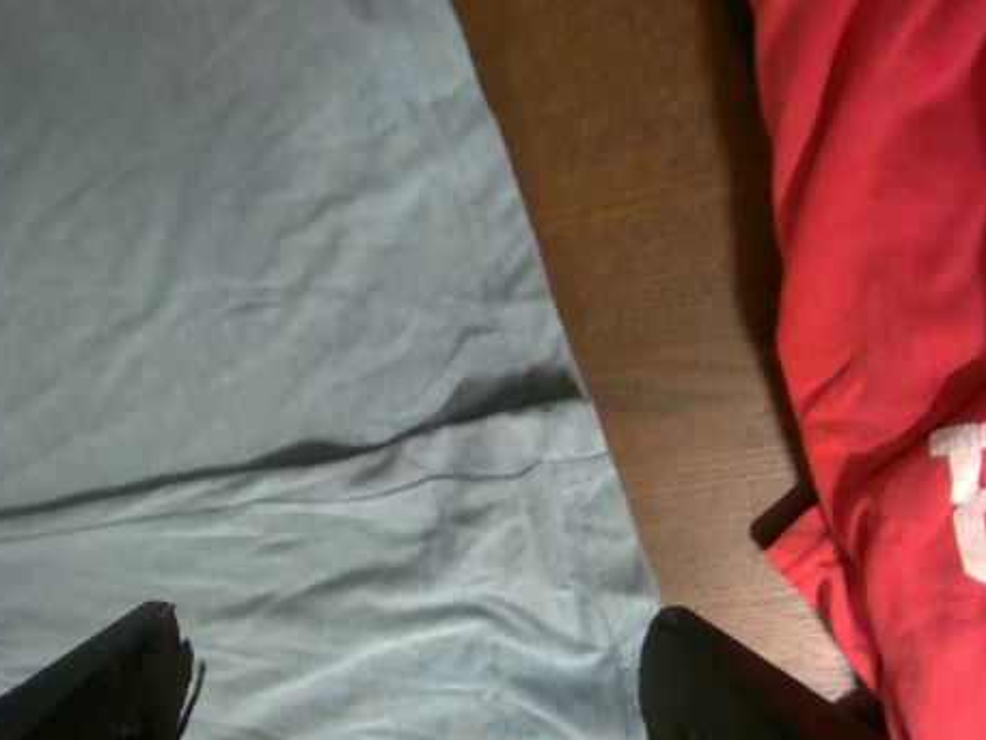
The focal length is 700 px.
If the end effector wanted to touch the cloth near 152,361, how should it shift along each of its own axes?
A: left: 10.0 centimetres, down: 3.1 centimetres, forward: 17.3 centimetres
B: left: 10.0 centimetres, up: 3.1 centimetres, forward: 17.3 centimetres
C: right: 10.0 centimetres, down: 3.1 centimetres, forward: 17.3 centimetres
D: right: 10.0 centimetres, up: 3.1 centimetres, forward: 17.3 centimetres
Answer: A
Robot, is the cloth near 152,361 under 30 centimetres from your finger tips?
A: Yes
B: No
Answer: A
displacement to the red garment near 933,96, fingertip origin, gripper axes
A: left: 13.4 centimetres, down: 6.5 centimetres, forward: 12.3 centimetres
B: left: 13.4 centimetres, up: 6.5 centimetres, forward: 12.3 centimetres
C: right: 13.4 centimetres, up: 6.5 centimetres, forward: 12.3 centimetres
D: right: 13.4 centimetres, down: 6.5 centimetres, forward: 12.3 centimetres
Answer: C
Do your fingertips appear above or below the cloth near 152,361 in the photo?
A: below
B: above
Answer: A
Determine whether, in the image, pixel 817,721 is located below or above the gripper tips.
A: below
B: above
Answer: A
